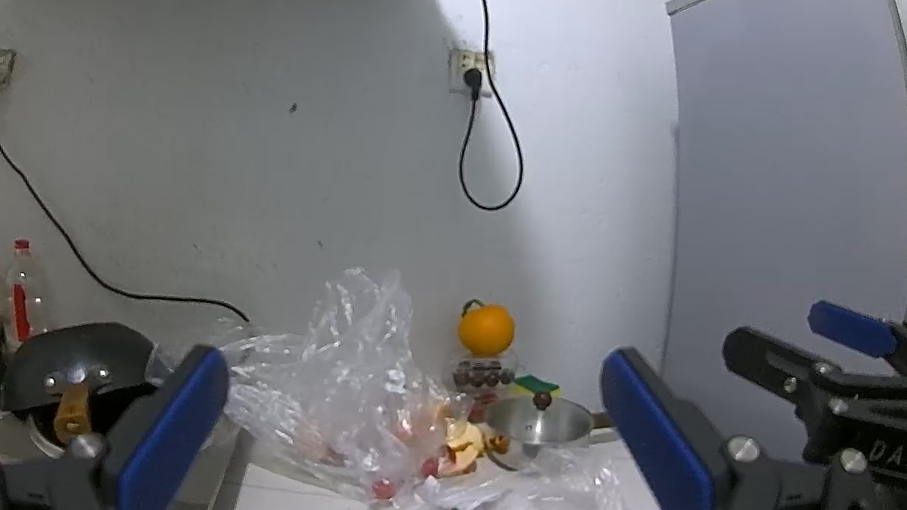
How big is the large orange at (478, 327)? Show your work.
Real span ~ 9.5 cm
Edges: (459, 324), (513, 335)
Apparent span = sqrt((513 - 459)**2 + (335 - 324)**2) = 55 px
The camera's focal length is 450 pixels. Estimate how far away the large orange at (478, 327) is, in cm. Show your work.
Depth = focal length * real span / apparent span = 450 * 9.5 / 55 = 77.7 cm
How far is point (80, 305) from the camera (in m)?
0.671
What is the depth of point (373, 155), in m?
0.808
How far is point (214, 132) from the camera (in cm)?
73.7
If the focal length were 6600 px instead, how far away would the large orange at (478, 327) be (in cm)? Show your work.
Depth = focal length * real span / apparent span = 6600 * 9.5 / 55 = 1140.0 cm
